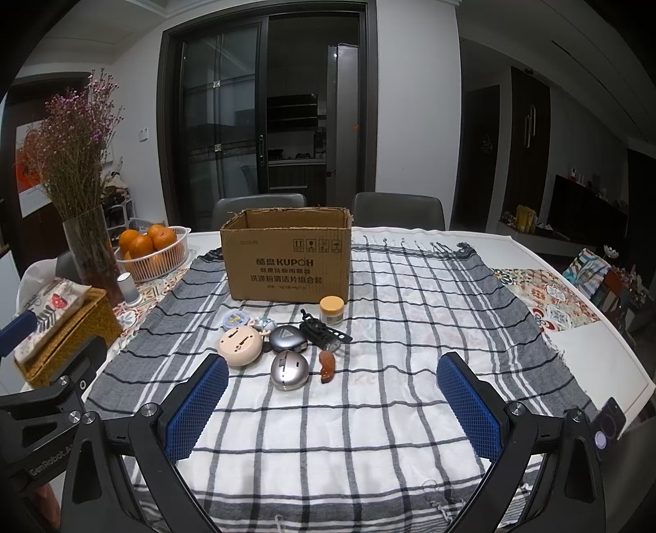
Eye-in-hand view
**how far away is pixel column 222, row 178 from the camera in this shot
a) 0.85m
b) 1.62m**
b

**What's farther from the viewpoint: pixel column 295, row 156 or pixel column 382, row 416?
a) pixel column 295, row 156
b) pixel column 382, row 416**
a

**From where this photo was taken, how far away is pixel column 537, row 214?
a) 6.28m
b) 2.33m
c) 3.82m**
b

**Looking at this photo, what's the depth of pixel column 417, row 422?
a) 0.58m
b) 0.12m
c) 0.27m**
c

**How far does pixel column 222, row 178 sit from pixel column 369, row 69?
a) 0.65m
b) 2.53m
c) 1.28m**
c

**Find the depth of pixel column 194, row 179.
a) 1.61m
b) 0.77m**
a

